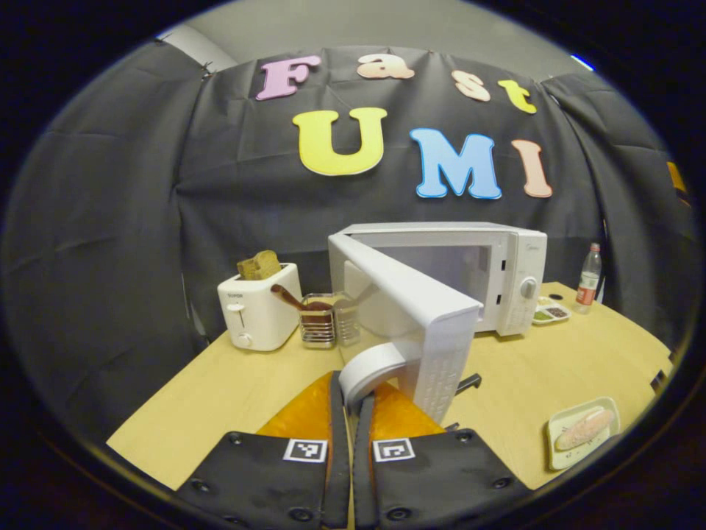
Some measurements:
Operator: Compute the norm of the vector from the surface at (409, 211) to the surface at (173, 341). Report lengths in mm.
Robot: 1035 mm
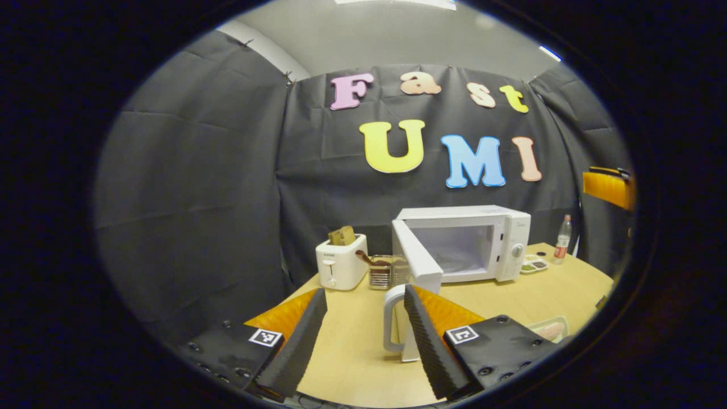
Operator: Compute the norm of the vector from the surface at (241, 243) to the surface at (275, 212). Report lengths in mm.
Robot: 302 mm
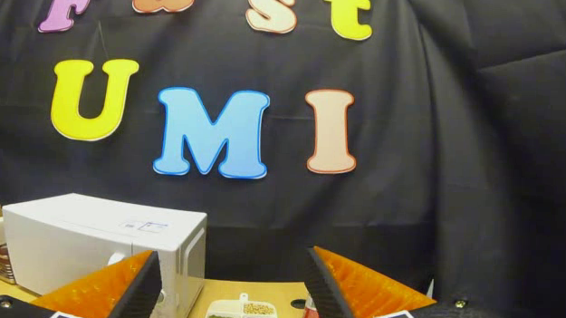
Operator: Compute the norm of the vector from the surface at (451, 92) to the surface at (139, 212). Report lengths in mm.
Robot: 960 mm
